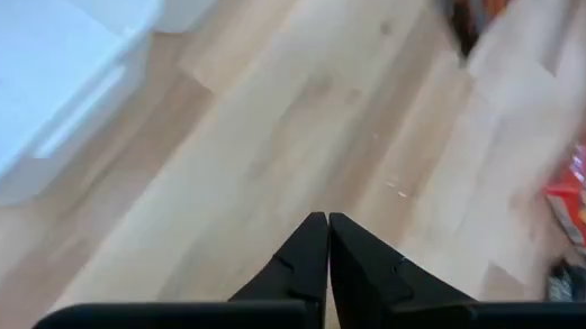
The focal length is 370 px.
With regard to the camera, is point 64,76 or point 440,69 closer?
point 64,76

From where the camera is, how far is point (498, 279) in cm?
31.3

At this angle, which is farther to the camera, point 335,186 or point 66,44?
point 335,186

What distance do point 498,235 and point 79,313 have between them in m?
0.356

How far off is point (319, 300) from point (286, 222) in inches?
7.69

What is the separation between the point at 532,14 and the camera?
40.4cm

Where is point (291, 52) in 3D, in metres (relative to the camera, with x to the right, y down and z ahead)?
(-0.001, -0.087, 0.283)

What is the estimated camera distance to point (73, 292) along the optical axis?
0.202 metres

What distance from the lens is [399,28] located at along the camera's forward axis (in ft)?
1.077

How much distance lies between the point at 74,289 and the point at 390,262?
7.82 inches

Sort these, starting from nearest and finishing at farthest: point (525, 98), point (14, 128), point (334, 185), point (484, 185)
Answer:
point (14, 128) < point (334, 185) < point (484, 185) < point (525, 98)

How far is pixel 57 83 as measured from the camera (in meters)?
0.217

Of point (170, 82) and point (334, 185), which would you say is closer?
point (170, 82)

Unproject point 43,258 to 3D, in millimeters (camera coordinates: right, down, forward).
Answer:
(-139, 52, 200)

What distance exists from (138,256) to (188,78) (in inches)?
4.77

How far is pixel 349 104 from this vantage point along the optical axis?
29.3cm

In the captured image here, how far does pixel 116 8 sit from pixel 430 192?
0.262 m

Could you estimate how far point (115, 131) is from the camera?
0.743 ft

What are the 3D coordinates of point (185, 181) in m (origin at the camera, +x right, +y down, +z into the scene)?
(-0.070, 0.011, 0.236)

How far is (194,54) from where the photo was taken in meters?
0.255

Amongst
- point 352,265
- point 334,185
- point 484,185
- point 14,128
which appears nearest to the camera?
point 352,265

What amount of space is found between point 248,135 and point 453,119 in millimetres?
194

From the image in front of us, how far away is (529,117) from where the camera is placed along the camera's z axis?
367 millimetres
